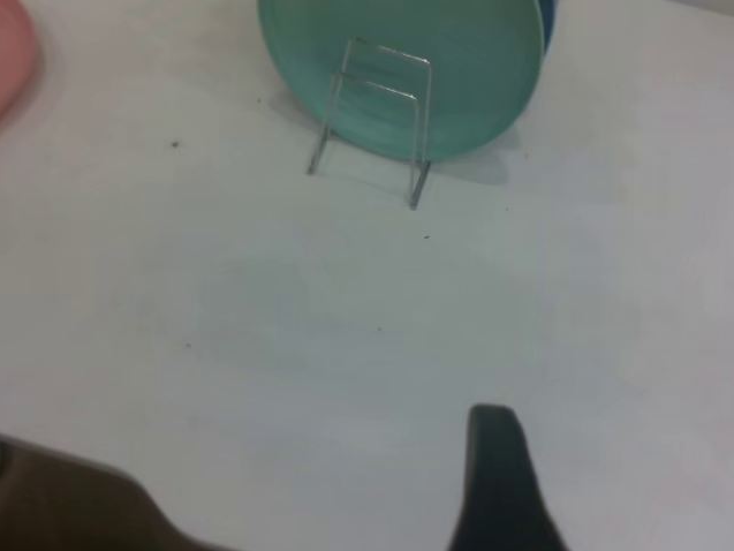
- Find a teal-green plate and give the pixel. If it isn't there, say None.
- (482, 80)
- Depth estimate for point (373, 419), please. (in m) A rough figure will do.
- 0.44 m
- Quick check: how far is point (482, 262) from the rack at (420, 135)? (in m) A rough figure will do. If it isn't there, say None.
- 0.11 m
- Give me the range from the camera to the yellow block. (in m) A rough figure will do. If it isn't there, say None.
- None
